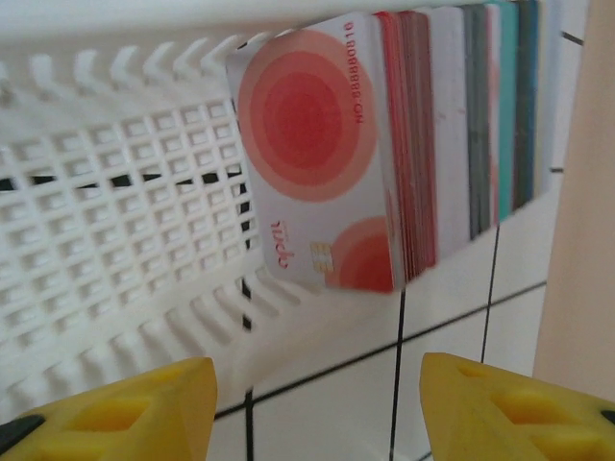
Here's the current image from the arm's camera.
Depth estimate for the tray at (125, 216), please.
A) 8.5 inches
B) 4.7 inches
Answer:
B)
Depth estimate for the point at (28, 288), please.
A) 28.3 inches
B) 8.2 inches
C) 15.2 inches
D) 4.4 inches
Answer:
D)
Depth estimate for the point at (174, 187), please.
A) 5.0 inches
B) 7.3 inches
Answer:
A)
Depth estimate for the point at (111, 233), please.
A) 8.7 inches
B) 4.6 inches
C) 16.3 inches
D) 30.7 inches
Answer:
B)
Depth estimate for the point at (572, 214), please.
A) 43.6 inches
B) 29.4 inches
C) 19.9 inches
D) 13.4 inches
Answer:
D)
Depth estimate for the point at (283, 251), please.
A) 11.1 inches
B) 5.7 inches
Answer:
B)
